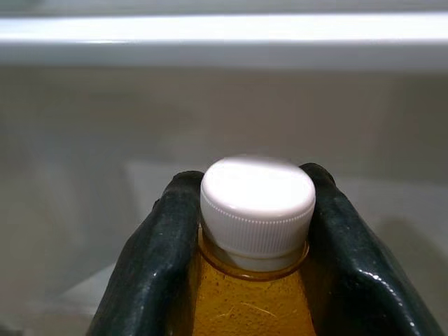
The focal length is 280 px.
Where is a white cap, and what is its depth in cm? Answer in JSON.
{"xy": [257, 203], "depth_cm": 6.2}
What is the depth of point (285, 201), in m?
0.063
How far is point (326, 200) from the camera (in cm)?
7.0
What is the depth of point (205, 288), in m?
0.068
